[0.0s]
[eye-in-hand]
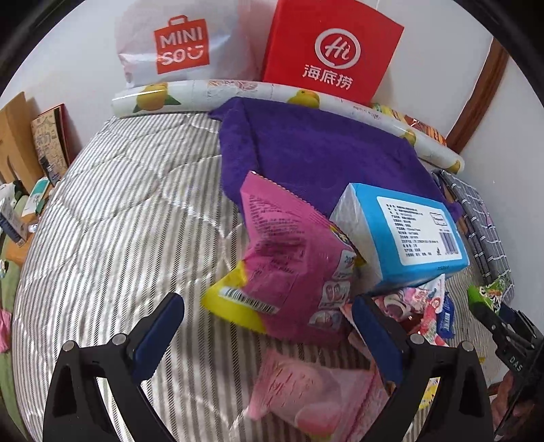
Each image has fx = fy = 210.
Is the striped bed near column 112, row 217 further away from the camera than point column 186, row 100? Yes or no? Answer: No.
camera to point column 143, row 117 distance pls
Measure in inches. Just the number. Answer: 10.4
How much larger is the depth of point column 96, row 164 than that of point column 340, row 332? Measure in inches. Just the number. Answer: 2.3
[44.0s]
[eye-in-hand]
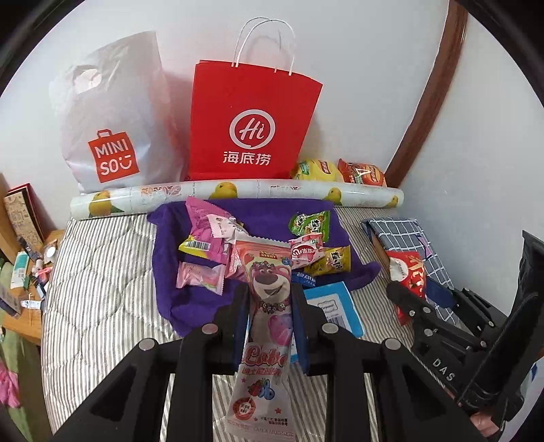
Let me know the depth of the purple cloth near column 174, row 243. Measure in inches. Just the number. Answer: 11.8
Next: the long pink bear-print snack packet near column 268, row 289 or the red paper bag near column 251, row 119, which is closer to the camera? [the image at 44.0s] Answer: long pink bear-print snack packet
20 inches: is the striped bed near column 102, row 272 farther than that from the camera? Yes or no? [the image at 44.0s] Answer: No.
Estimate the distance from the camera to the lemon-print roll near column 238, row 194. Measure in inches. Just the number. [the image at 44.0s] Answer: 15.1
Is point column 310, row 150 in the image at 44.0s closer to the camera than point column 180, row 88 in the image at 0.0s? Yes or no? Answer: No.
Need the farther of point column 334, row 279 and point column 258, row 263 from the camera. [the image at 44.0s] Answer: point column 334, row 279
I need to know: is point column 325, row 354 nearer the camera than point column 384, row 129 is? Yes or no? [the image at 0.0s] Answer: Yes.
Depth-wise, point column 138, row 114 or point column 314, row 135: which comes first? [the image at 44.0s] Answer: point column 138, row 114
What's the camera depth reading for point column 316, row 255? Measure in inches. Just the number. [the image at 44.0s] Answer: 13.6
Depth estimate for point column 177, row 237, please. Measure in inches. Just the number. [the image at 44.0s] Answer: 12.5
